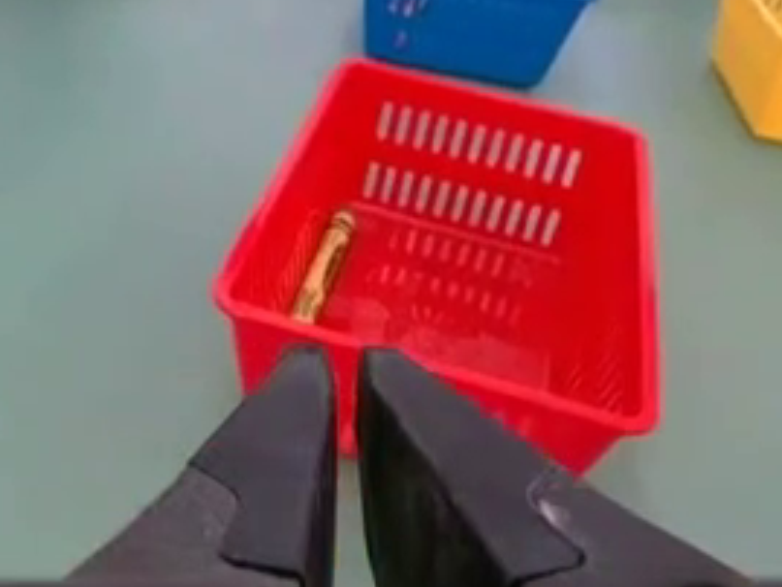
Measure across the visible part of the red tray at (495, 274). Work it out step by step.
Physical size ≈ 12.2 cm
Opposite edges: (230, 250), (653, 277)
Apparent size = √((653 - 230)² + (277 - 250)²) = 424 px
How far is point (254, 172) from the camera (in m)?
0.400
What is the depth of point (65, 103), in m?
0.429
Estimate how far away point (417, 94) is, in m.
0.355
